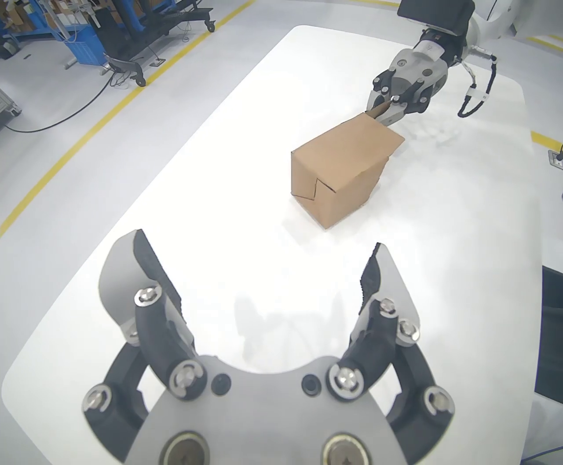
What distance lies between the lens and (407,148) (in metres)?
0.352

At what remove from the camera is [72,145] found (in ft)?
4.796

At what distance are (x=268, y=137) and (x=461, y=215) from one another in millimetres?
330

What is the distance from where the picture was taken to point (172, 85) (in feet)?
5.367

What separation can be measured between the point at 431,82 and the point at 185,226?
384mm

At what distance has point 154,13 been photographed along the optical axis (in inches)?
72.13

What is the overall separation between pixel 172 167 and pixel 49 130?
2.212 meters

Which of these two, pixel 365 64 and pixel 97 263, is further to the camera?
pixel 365 64

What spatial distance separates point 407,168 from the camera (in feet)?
1.098

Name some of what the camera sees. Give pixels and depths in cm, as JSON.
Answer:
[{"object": "carton", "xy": [343, 172], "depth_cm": 22.9}]

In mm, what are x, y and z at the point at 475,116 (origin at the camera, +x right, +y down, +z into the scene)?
(406, -236, 381)

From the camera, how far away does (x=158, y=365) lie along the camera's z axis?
63mm

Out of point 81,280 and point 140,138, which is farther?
point 140,138

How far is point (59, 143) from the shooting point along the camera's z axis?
1.497 metres

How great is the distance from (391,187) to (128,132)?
5.767ft

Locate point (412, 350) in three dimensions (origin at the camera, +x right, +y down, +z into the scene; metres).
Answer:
(0.051, 0.040, 0.072)

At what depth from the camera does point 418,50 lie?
26.7cm

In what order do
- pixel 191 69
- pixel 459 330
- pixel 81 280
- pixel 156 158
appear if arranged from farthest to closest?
pixel 191 69
pixel 156 158
pixel 81 280
pixel 459 330
